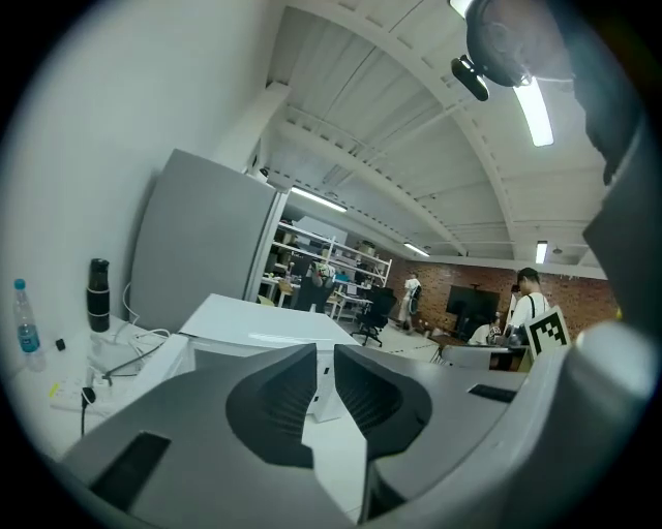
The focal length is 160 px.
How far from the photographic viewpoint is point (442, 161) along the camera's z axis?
1.56m

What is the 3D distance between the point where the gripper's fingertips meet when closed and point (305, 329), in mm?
357

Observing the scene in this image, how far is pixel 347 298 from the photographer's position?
3497 millimetres

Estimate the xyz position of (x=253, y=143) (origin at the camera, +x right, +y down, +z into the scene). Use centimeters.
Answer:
(-64.2, -102.5, 103.9)

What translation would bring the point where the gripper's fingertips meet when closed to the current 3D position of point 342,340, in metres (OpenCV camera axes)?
(0.027, 0.164, 0.313)

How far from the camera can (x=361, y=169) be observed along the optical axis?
2.16 meters

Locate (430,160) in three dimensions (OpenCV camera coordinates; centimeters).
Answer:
(131.8, -137.9, 163.0)

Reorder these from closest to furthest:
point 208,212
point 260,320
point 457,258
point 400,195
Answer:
point 260,320, point 208,212, point 400,195, point 457,258

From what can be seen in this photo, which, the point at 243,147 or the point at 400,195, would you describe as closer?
the point at 243,147

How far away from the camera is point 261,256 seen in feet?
2.08

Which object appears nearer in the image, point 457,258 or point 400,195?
point 400,195

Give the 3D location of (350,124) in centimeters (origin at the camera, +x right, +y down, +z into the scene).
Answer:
(23.3, -168.9, 149.7)

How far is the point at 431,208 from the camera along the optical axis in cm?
272.2

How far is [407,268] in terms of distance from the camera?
5.41 metres

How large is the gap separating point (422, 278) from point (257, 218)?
5.56 meters

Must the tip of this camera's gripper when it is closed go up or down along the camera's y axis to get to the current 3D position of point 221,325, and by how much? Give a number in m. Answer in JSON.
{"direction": "down", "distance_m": 0.080}

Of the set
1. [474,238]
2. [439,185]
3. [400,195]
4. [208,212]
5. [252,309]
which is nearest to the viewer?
[252,309]

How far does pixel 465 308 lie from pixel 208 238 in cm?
483.8

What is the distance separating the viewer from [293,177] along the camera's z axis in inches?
123.56

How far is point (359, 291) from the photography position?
13.179 feet

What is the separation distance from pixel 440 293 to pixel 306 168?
5046 mm

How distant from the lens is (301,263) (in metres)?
2.93

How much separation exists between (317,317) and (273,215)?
1.522 ft

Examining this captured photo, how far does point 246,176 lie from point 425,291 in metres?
5.58

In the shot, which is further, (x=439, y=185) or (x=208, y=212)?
(x=439, y=185)

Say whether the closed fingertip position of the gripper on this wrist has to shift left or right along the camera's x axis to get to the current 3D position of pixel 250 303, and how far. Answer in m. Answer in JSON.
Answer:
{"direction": "left", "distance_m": 0.277}

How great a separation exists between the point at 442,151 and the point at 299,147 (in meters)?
2.04
